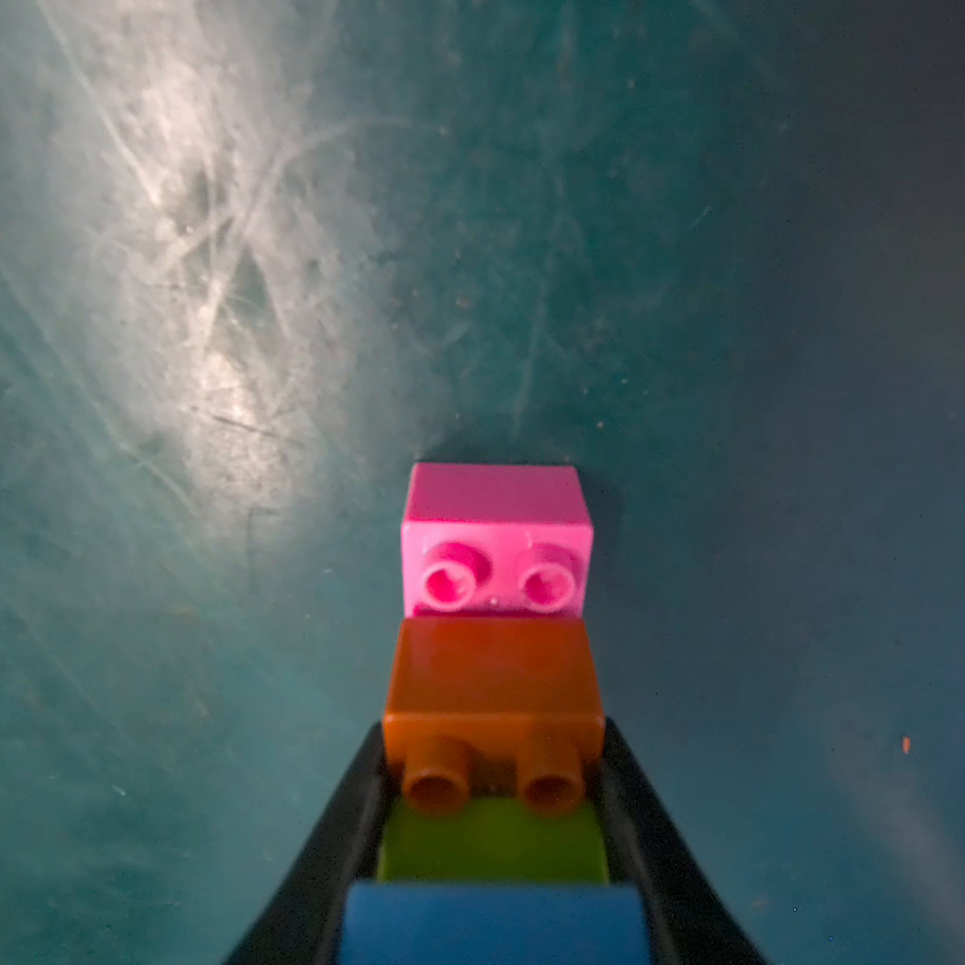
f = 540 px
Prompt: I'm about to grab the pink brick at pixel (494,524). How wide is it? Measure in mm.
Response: 30 mm.

